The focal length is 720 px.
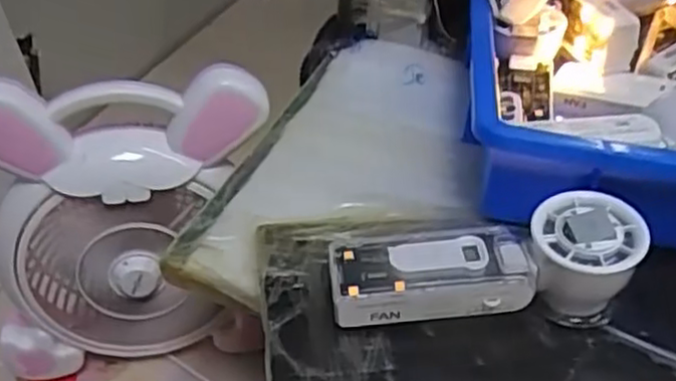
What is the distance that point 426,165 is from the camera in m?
0.518

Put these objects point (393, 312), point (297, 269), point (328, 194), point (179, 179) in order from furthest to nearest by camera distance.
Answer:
1. point (179, 179)
2. point (328, 194)
3. point (297, 269)
4. point (393, 312)

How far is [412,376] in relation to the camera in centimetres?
37.0

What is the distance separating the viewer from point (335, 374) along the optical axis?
366mm

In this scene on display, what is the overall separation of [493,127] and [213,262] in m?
0.185

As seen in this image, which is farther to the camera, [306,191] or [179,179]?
[179,179]

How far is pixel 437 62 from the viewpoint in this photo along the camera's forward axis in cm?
63.0

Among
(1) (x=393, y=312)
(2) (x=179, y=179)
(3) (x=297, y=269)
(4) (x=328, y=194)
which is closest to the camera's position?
(1) (x=393, y=312)

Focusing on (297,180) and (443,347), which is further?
(297,180)

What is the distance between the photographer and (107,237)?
0.565 metres

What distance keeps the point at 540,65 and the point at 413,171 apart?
0.467 feet

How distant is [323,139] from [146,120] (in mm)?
142

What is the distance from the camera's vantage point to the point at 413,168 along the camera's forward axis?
1.694ft

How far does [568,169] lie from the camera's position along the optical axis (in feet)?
1.376

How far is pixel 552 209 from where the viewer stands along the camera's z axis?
1.298 feet

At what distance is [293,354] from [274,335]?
1.6cm

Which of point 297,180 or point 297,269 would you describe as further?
point 297,180

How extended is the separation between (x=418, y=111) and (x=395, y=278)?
23.2cm

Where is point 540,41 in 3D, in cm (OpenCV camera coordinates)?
(15.7, -11.4, 56.6)

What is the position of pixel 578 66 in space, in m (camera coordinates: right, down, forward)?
(0.189, -0.097, 0.578)

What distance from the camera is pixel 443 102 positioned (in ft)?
1.916

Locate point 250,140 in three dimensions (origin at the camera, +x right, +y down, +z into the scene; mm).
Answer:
(-70, -40, 570)

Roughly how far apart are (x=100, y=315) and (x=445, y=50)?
387mm
